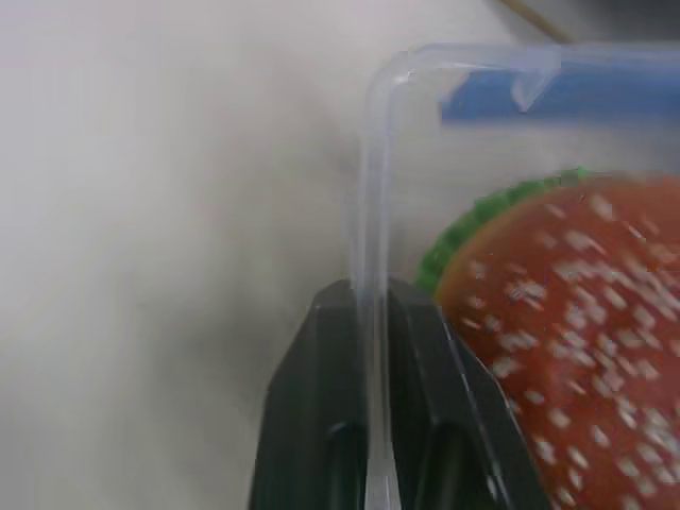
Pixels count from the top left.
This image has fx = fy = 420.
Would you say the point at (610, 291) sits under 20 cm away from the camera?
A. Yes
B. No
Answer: A. Yes
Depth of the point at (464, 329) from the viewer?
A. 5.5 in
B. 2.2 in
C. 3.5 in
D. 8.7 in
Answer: C. 3.5 in
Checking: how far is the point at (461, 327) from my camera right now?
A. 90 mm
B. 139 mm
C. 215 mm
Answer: A. 90 mm
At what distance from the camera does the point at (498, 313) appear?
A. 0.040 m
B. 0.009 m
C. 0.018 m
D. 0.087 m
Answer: D. 0.087 m
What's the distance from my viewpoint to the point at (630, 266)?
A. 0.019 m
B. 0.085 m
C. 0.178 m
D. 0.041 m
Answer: B. 0.085 m
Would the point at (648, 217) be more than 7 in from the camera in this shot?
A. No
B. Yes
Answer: A. No
